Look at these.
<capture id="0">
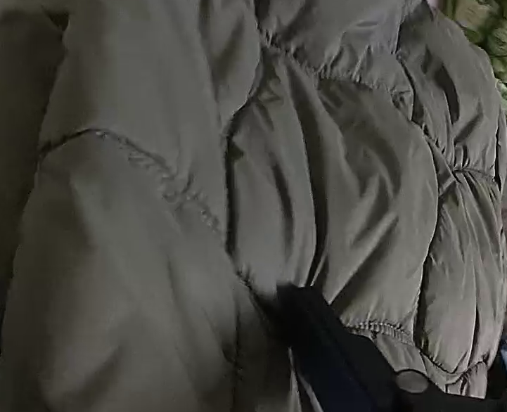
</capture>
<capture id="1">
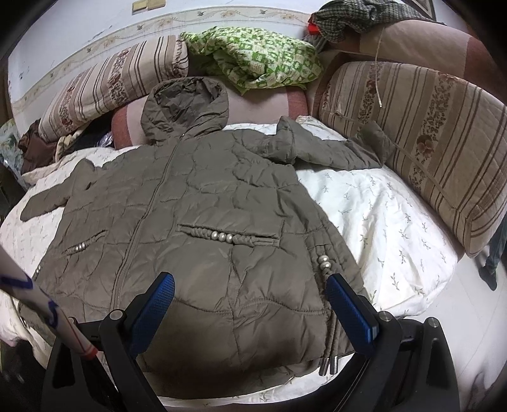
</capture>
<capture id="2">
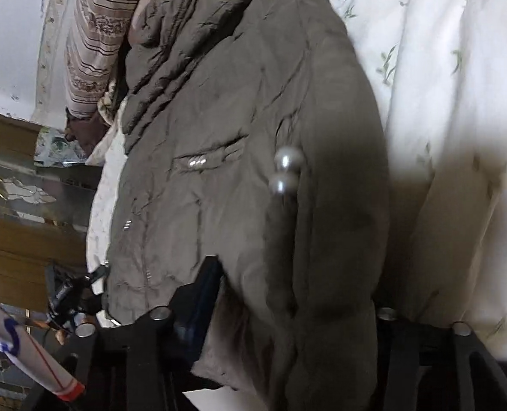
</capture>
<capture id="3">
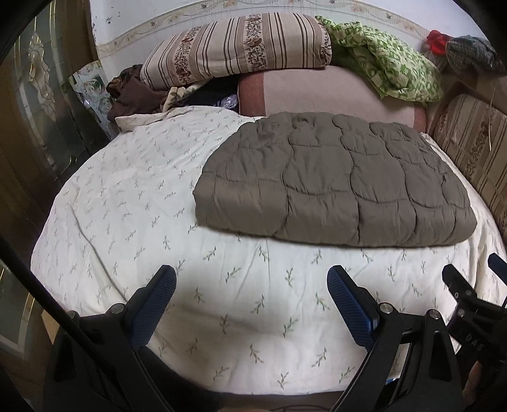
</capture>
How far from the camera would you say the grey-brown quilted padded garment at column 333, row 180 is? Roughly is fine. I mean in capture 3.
Roughly 0.24 meters from the viewpoint.
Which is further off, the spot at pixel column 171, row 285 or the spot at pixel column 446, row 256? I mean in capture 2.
I'd go with the spot at pixel column 171, row 285.
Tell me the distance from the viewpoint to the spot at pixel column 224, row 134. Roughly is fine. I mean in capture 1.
Approximately 0.51 meters.
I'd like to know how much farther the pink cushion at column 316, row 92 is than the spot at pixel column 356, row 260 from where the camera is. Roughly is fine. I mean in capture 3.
Roughly 0.32 meters farther from the camera.
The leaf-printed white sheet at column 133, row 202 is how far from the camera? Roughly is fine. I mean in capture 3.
Maybe 0.36 meters.
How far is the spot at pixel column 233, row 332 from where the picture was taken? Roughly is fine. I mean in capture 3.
Close to 0.20 meters.
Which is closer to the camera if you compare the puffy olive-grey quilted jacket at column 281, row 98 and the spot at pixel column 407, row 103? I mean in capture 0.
Going with the puffy olive-grey quilted jacket at column 281, row 98.
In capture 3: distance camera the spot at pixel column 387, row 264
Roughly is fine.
Somewhere near 0.24 meters.
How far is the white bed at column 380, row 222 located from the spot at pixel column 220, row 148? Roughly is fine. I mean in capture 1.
About 0.39 meters, straight-line.
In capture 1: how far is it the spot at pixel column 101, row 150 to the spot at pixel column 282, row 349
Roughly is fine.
About 0.86 meters.
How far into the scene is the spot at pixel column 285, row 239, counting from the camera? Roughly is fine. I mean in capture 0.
Looks like 0.11 meters.
